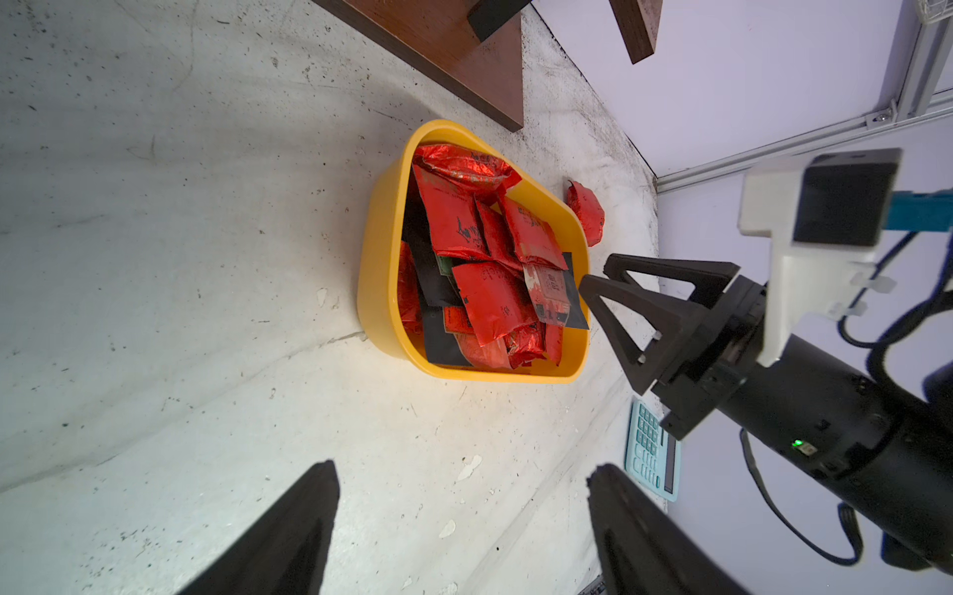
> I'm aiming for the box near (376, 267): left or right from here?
From what I can see, left.
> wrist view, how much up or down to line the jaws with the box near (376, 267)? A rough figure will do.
Approximately 1 cm up.
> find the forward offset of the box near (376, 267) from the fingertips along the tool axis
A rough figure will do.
Approx. 12 cm.
